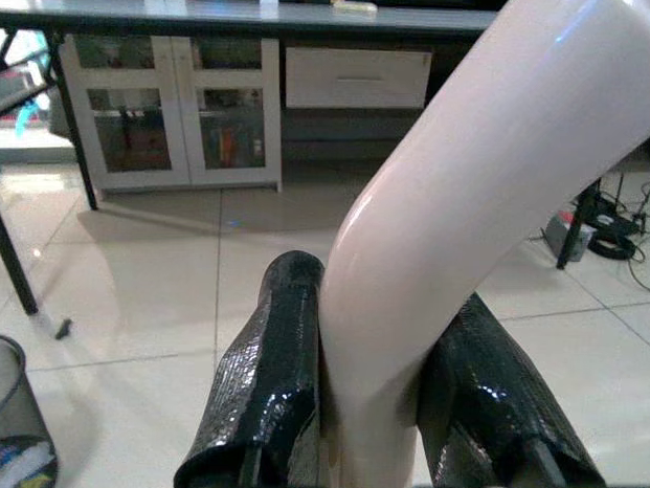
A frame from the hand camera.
the spot at [605, 287] distance from lens: 43.3 in.
closest between the spot at [64, 291] and the spot at [609, 265]: The spot at [64, 291].
depth separation the spot at [547, 214] to the spot at [632, 286]: 41.2 in.
sensor-to-spot at [613, 295] distance: 42.2 in.
3D distance between the spot at [613, 295] and the spot at [609, 265]: 5.9 in.
the spot at [169, 51] depth from viewpoint: 48.0 in.
straight-line distance the spot at [64, 291] to the spot at [605, 287]: 54.0 in.
